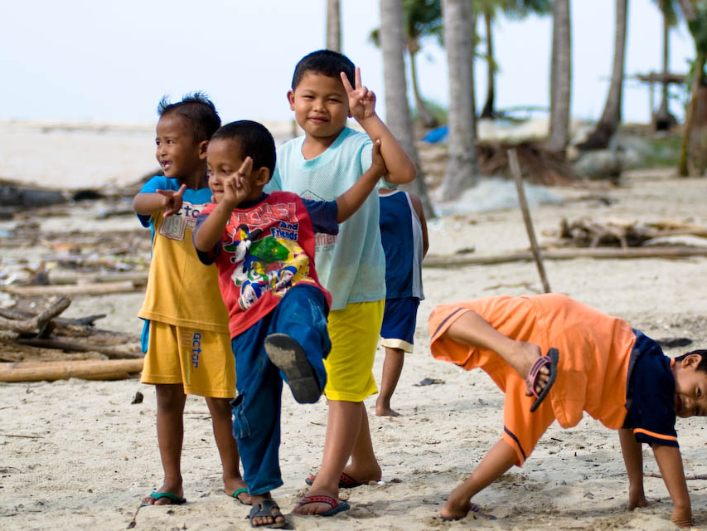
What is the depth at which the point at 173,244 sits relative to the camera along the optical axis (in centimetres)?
660

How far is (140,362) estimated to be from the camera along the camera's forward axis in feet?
37.5

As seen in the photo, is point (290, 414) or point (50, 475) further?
point (290, 414)

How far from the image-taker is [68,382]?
11.3 metres

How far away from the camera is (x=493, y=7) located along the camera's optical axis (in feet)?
248

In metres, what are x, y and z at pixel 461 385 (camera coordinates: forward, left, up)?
(11.13, -0.71, -0.79)

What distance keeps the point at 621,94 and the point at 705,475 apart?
46052 millimetres

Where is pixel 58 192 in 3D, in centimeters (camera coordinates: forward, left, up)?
(4060, 711, 177)

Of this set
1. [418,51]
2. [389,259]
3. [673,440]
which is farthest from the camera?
[418,51]

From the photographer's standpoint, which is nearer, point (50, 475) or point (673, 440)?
point (673, 440)

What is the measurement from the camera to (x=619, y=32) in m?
51.5

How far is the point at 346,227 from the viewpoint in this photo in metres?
6.69

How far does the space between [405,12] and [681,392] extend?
236 ft

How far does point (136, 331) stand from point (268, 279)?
29.8ft

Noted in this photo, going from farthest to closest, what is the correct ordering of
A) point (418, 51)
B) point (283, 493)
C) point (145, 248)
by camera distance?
point (418, 51) → point (145, 248) → point (283, 493)

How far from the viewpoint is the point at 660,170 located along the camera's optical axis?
55862 millimetres

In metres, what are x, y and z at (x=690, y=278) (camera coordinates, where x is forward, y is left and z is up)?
(17.87, -3.58, -0.14)

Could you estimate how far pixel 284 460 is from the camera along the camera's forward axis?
8243 millimetres

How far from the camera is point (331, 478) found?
6.45 metres

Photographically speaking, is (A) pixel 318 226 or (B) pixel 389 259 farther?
(B) pixel 389 259

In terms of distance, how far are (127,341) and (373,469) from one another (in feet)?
20.0

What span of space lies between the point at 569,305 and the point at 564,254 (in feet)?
48.3

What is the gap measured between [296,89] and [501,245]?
1782 centimetres
